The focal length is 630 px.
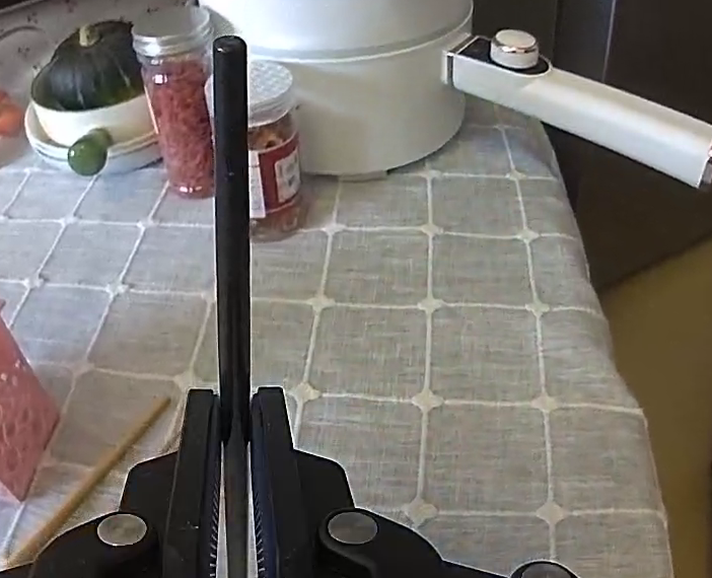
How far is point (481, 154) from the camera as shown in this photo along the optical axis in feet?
1.68

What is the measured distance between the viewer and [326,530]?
3.12 inches

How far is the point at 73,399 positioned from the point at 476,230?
0.30m

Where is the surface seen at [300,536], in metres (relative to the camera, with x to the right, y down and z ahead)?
(-0.006, 0.033, 0.079)

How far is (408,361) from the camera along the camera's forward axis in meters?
0.38

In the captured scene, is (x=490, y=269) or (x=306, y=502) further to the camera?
(x=490, y=269)

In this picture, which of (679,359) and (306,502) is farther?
(679,359)

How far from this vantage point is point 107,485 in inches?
12.54

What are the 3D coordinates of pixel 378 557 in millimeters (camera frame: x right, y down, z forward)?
(4, 34, 76)

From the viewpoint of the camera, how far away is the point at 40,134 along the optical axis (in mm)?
491

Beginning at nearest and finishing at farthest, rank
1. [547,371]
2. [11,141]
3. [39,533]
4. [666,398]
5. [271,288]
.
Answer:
[39,533], [547,371], [271,288], [11,141], [666,398]

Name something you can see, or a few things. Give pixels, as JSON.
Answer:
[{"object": "black stick", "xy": [230, 195]}]

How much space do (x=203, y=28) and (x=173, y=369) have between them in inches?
9.18

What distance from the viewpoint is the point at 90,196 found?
0.49 m

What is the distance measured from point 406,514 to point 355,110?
27.7 cm

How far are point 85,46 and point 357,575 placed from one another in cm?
52.5

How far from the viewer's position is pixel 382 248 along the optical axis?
443 millimetres

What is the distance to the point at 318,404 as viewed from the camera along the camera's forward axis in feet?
1.18
